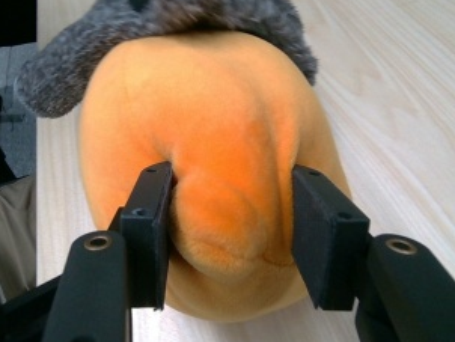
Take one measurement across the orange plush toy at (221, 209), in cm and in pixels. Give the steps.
Physical span ≈ 11.1 cm
Edge pixels: (169, 33), (254, 316)
Span in the image = √((254 − 169)² + (316 − 33)²) = 295 px
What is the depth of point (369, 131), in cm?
21.4
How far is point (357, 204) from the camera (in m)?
0.187
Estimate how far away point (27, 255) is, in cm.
29.8
